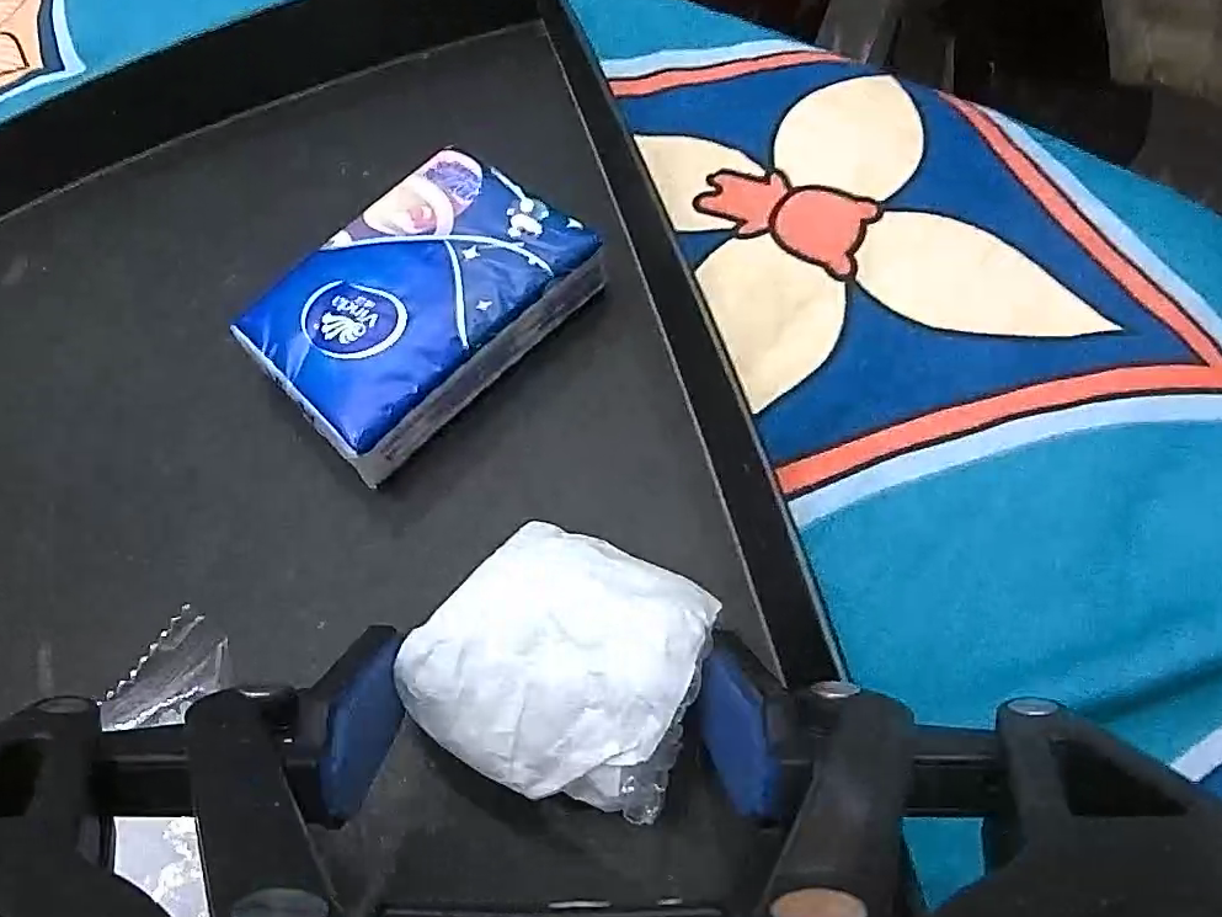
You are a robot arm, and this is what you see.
**Question:** check: width of the blue tissue pack < 20 centimetres? (yes/no)
**Answer:** yes

**Question:** What is the distance between the camera and the blue tissue pack?
**Answer:** 18.5 centimetres

**Question:** Which object, the black tray or the blue patterned blanket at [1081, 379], has more distance to the camera?
**Answer:** the black tray

